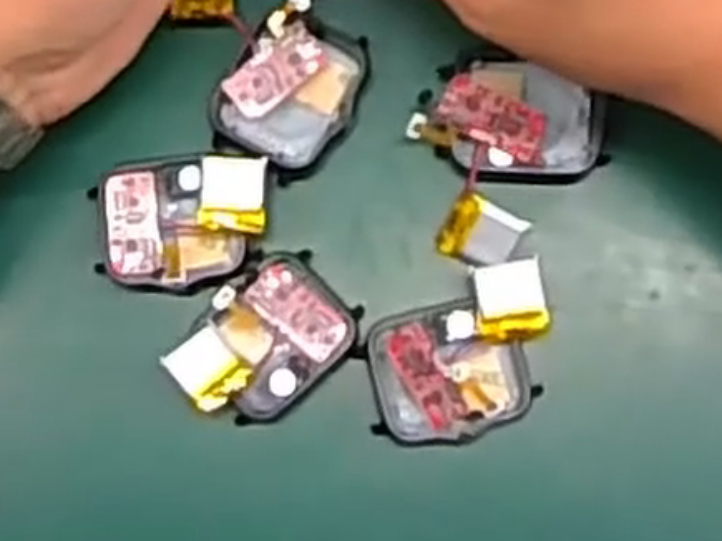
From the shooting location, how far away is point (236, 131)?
378mm

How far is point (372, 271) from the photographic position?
0.377 metres

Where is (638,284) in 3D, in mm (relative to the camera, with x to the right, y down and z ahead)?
(80, 4, 376)

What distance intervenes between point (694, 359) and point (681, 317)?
12 mm

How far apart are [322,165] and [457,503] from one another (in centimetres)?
10.7

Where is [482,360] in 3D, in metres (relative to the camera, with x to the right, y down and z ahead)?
(0.035, 0.026, 0.369)

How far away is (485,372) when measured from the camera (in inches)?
14.50

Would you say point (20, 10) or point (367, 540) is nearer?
point (20, 10)

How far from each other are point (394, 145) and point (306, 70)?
0.034 m

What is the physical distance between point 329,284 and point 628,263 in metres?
0.087

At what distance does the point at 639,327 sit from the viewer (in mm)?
374

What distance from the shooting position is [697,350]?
1.219 feet

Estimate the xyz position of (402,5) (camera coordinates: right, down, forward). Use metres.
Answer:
(0.012, -0.078, 0.382)

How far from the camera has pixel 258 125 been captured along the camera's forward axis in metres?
0.379

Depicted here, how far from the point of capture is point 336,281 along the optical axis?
1.236 ft

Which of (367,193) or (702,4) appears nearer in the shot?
(702,4)

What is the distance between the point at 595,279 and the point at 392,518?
0.091m

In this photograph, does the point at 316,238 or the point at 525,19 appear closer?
the point at 525,19

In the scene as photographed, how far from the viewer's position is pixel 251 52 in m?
0.374

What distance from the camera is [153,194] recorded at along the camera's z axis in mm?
374

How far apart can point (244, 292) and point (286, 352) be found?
21mm
